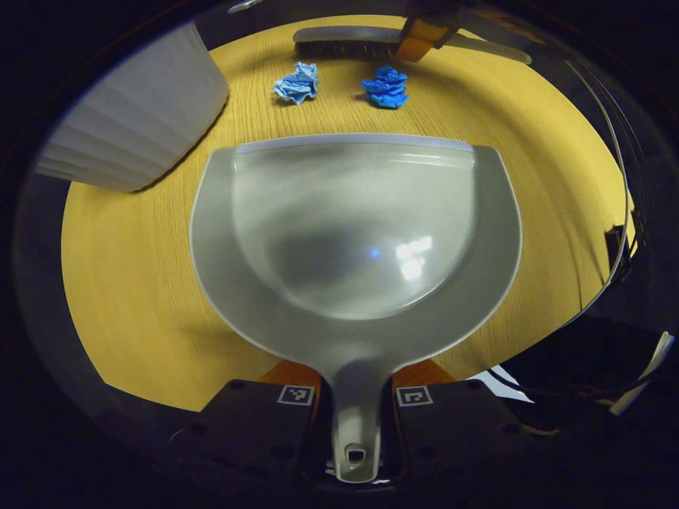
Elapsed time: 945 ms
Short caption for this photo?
Robot gripper holding a dustpan
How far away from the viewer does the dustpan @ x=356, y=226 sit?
5.3 inches
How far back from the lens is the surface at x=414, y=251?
5.2 inches
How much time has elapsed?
945 ms
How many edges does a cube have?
A cube has 12 edges.
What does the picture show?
A gripper holds a pale dustpan over a wooden surface, with two crumpled blue pieces, a brush and a white ribbed container nearby.
